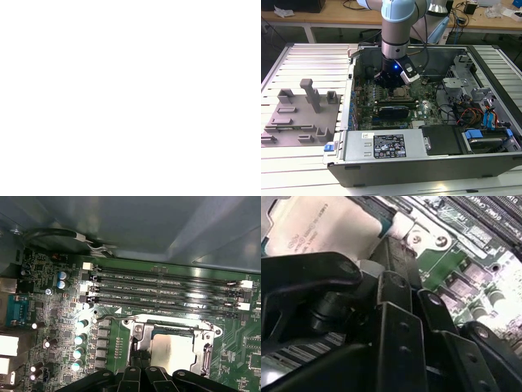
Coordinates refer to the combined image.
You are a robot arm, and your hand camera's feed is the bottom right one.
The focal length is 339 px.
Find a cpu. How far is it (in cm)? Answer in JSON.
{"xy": [322, 221], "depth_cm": 14.7}
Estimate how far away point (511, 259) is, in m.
0.167
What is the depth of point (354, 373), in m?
0.078
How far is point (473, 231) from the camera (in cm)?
15.8
